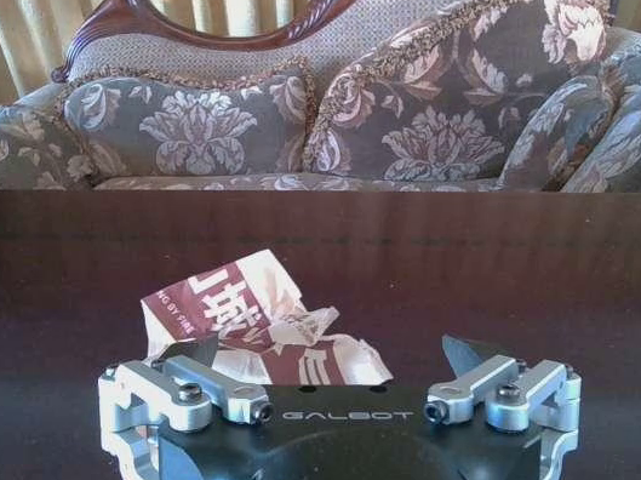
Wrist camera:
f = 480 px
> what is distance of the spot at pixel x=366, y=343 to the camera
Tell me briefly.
The distance between the lens and the spot at pixel x=366, y=343 is 24.2 centimeters.
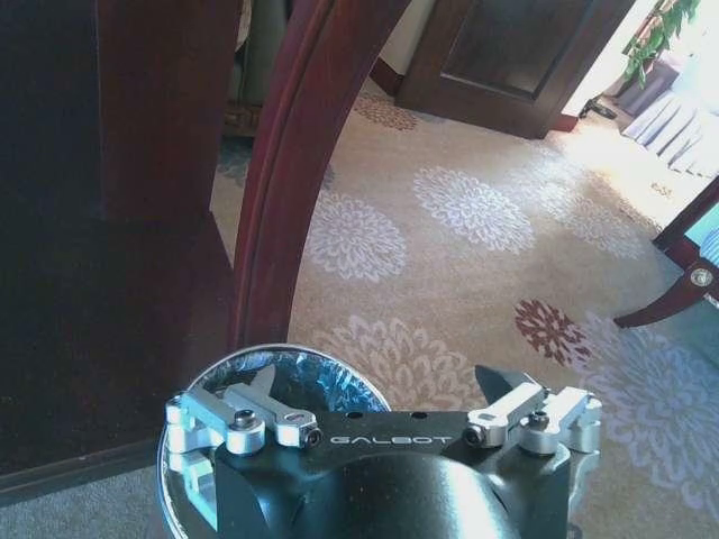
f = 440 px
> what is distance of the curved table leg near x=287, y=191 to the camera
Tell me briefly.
The distance between the lens and the curved table leg near x=287, y=191 is 43.5 centimeters.
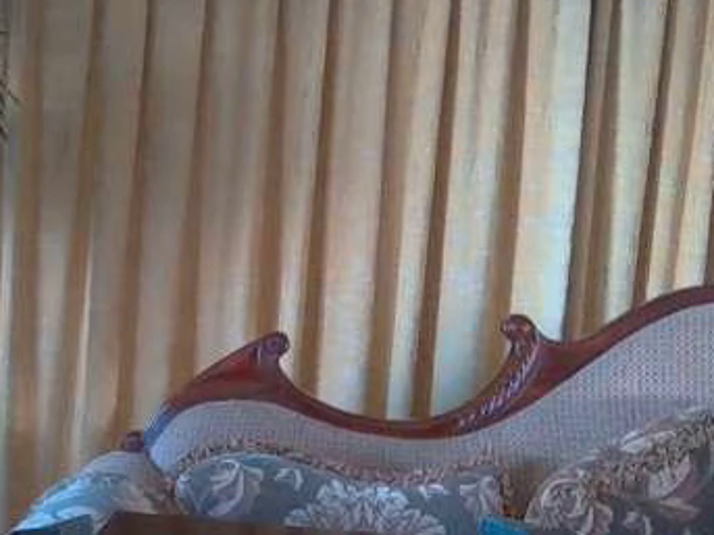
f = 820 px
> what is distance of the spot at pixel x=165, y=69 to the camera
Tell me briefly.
The distance between the lens and the spot at pixel x=165, y=69 is 244.6 centimeters.
